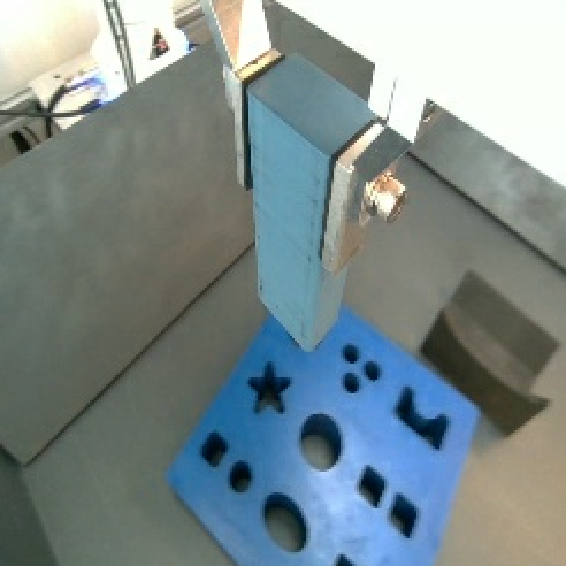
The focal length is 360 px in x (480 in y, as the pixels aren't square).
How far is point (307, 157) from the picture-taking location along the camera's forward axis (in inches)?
4.71

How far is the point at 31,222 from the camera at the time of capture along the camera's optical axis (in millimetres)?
366

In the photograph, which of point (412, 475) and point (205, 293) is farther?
point (205, 293)

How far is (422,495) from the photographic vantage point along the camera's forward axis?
1.099 ft

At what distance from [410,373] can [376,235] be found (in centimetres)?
19.8

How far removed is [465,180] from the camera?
58.0 cm

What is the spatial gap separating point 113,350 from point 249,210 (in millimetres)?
226

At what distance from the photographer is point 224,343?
0.452 meters

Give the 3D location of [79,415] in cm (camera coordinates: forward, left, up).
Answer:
(40.5, 23.4, -11.4)

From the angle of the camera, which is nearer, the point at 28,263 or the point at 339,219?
the point at 339,219

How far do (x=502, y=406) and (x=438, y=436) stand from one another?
0.079m

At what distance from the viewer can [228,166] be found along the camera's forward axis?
0.490m

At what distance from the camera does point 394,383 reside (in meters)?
0.384

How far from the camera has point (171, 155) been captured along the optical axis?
0.446m

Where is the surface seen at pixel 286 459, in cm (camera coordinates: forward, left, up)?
(34.6, -0.3, -12.7)

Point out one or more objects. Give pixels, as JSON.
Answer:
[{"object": "block", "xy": [486, 355]}]

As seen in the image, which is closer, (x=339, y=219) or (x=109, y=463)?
(x=339, y=219)

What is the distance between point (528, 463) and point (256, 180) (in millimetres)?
416
